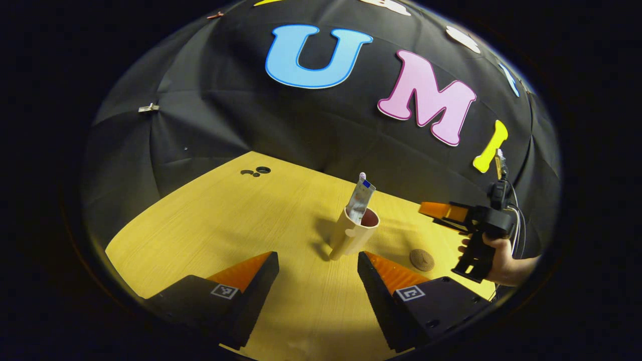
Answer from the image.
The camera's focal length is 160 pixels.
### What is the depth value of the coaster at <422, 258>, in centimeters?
31.6 centimeters.

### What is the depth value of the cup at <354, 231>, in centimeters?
23.6 centimeters.

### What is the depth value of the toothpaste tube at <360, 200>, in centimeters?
27.8 centimeters.

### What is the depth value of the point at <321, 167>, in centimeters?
60.0 centimeters.

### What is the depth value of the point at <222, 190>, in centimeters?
36.6 centimeters.

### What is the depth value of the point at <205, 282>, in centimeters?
6.4 centimeters.

